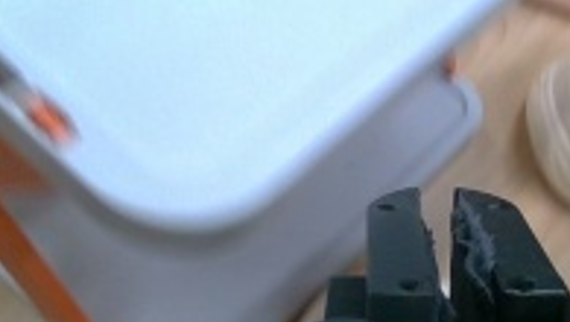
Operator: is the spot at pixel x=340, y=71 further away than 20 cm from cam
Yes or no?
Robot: no
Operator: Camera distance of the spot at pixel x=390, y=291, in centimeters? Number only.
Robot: 7.7
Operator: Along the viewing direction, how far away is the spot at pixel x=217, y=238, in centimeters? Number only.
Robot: 11.5
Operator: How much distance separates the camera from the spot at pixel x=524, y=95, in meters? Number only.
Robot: 0.379
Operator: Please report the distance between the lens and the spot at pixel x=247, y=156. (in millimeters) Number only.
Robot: 119
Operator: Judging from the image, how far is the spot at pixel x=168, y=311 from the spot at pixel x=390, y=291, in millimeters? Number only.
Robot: 207
